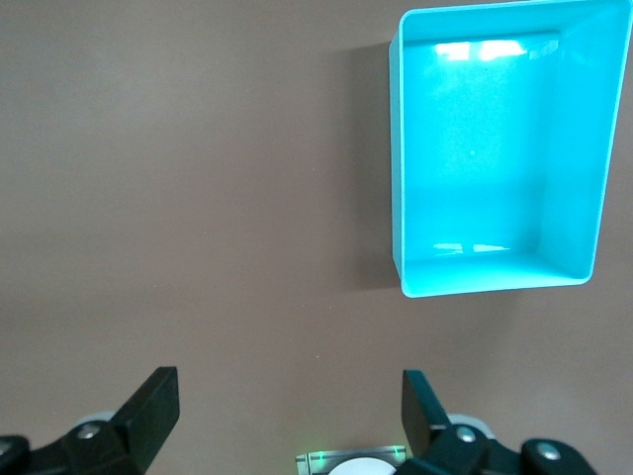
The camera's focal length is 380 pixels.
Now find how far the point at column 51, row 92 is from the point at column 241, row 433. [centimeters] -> 59.6 cm.
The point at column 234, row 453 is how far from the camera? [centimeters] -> 67.7 cm.
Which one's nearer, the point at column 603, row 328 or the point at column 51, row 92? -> The point at column 51, row 92.
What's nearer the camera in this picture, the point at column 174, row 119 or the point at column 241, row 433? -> The point at column 174, row 119.
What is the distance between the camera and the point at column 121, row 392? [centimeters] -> 63.2 cm.
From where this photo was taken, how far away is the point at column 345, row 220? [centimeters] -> 55.2 cm.
